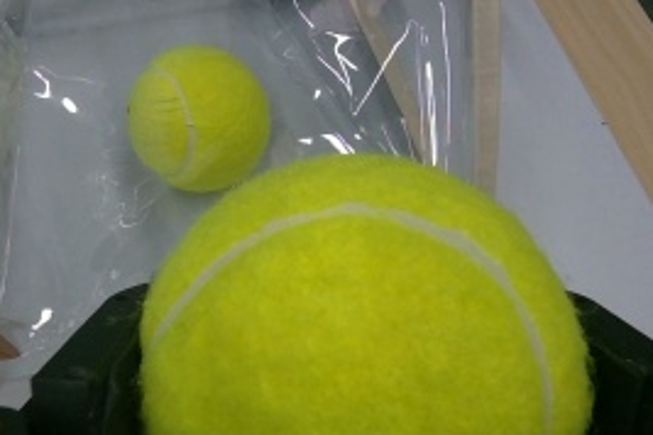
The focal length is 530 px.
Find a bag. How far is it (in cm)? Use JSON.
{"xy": [28, 177], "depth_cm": 27.6}
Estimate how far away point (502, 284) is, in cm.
6.8
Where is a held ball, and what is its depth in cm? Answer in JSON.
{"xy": [365, 370], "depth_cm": 6.3}
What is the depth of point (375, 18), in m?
0.32
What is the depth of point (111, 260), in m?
0.27
